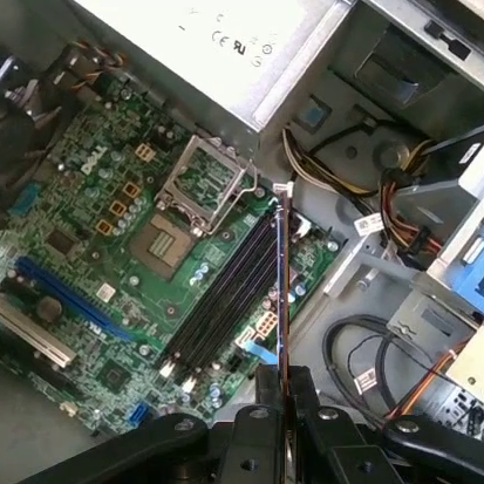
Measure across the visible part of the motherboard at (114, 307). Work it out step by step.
True span ≈ 24.8 cm
Edges: (50, 399), (226, 149)
Span in the image = √((226 − 50)² + (399 − 149)²) = 306 px
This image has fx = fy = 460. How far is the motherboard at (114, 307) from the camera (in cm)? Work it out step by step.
Depth = focal length × true span ÷ span in the image = 460 × 24.8 ÷ 306 = 37.3 cm
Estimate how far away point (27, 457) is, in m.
0.314
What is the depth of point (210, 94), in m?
0.226
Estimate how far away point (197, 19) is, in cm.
22.4
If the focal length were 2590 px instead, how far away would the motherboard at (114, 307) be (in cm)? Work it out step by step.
Depth = focal length × true span ÷ span in the image = 2590 × 24.8 ÷ 306 = 209.9 cm
